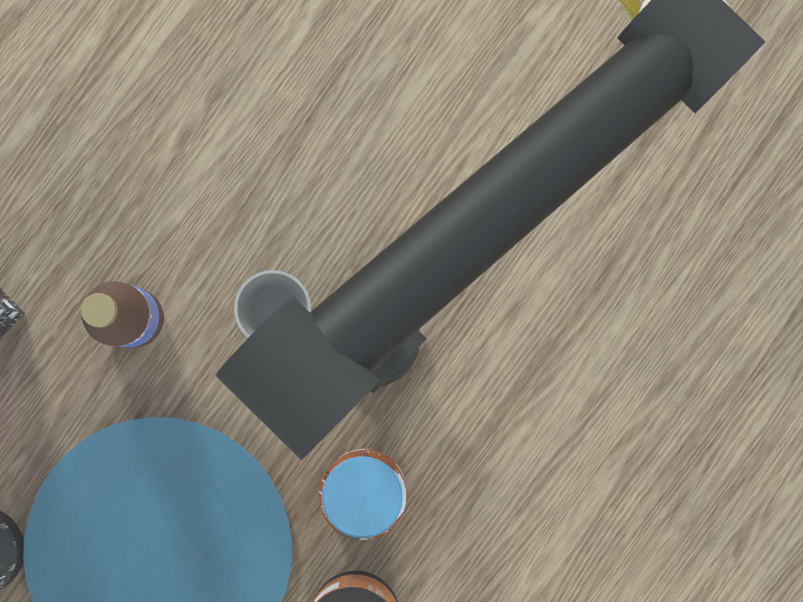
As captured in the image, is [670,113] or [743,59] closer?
[743,59]

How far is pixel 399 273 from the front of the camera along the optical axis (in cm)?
127.3

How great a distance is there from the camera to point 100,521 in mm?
1941

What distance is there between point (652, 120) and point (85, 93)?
2.554ft

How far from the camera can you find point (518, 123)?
1.96 m

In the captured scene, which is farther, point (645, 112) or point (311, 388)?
point (645, 112)

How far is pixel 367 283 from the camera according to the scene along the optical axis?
1271mm

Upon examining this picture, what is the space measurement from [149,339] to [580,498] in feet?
1.50

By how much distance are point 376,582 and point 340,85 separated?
496mm

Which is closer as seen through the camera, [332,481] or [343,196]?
[332,481]

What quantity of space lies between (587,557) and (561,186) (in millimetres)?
707

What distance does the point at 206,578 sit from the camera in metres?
1.94

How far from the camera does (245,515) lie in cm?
193.6

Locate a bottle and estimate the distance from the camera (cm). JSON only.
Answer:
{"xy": [121, 315], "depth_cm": 176.4}

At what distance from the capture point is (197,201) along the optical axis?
77.06 inches

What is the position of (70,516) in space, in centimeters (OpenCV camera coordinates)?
(-32.8, 21.4, 193.6)

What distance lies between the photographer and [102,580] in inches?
76.31

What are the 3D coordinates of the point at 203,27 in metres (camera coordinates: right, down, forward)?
(-0.199, -0.276, 1.964)
